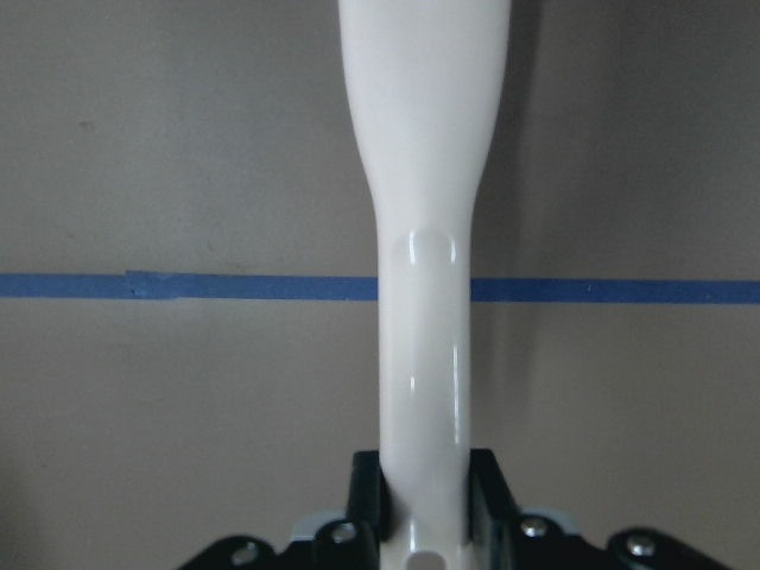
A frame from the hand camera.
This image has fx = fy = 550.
Along the hand's own axes, what displacement gets it to the white brush handle? Report lengths in mm. A rough figure will do. Digits only. Use signs: + is right and up and forward. Answer: [-2, 115, -20]
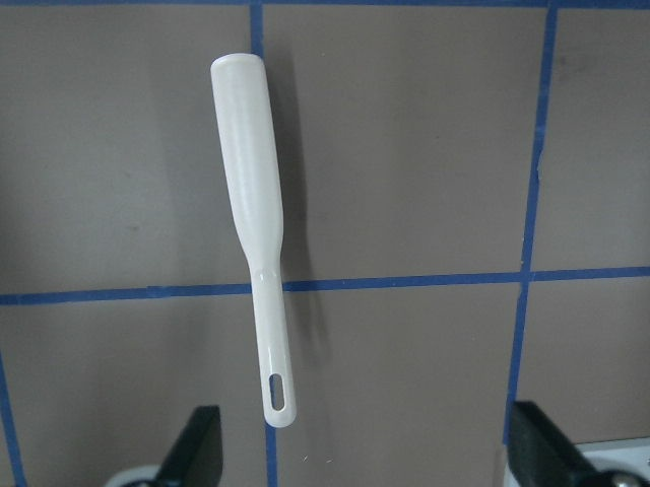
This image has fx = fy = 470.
Along the hand's own axes, what displacement gets it to the white brush handle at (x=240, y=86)? Report lengths in mm. A rough figure will do. Digits only. Positive means right and up and forward. Answer: [-74, 152, 184]
